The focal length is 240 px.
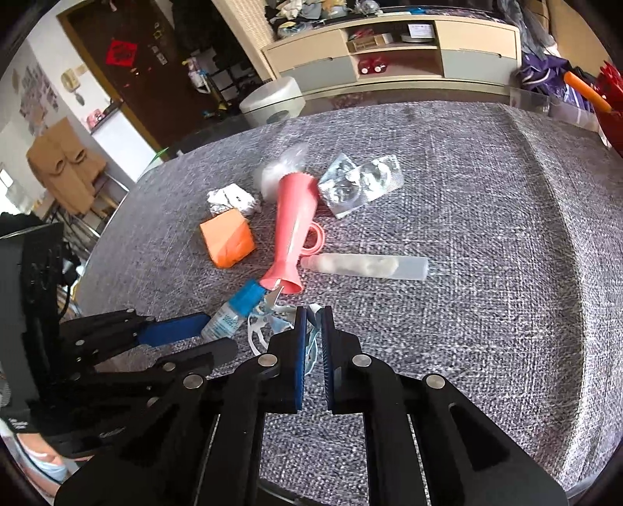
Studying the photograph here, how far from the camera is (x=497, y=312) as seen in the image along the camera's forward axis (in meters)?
0.107

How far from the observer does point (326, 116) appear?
289mm

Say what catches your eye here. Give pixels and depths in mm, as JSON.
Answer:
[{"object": "pale blue-and-white plastic scrap", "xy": [273, 323], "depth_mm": 116}]

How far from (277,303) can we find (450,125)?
9.96 inches

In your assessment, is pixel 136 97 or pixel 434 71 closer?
pixel 434 71

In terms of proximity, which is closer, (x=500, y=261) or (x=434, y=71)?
(x=500, y=261)

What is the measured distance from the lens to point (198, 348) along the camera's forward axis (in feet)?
0.399

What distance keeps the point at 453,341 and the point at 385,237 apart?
0.279 feet

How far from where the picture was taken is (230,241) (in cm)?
19.7

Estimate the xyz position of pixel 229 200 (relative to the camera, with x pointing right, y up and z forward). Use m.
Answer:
(-0.072, 0.049, 0.198)

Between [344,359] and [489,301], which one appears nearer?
[344,359]

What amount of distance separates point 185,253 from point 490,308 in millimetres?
279

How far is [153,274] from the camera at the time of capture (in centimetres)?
24.7

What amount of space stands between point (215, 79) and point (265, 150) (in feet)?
6.685

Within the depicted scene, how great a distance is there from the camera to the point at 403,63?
1.020 meters

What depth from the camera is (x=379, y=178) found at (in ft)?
0.535

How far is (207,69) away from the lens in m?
1.451

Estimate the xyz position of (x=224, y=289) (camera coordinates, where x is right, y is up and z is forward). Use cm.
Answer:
(-7.3, -2.8, 19.1)
